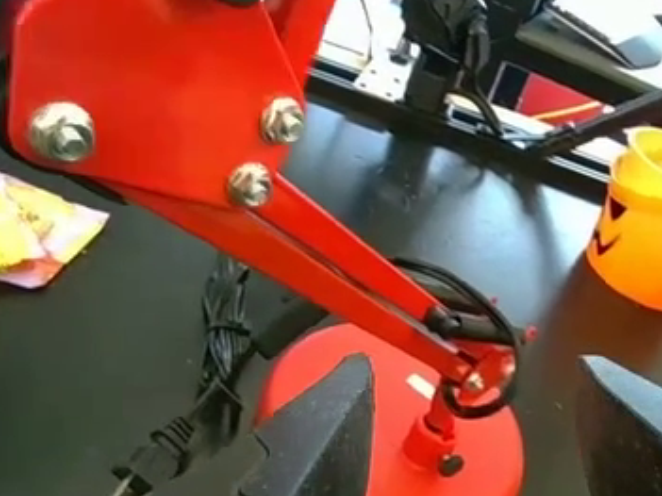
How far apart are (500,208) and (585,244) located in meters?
0.091

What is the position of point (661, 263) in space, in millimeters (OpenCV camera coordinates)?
(279, 12, 488)

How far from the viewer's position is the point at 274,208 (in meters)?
0.140

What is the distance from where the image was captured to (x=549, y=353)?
1.419ft

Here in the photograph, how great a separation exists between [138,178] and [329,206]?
1.354 ft

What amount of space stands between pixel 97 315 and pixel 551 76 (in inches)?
33.49

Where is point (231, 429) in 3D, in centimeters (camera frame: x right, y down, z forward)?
(-5.1, 9.5, 32.2)

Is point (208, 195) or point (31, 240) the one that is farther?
point (31, 240)

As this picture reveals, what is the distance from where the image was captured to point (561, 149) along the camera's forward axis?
0.682 metres

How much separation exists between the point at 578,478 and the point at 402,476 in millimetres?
129

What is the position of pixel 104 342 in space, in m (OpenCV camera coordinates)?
(-0.124, 0.053, 0.351)

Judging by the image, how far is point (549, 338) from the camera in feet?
1.466

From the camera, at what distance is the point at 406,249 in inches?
19.51

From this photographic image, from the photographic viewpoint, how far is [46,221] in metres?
0.407

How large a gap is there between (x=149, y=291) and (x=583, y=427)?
0.336m

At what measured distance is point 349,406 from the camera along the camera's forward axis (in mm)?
82

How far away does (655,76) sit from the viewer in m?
0.966

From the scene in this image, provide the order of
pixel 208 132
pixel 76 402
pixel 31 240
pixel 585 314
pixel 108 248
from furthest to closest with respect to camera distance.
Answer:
pixel 585 314 > pixel 108 248 > pixel 31 240 > pixel 76 402 > pixel 208 132

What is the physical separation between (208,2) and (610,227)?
0.496 meters

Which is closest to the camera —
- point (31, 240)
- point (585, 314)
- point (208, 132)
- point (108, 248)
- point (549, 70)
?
point (208, 132)

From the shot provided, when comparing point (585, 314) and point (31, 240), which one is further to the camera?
point (585, 314)

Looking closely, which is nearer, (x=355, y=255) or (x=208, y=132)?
(x=208, y=132)

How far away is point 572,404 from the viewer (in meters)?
0.395
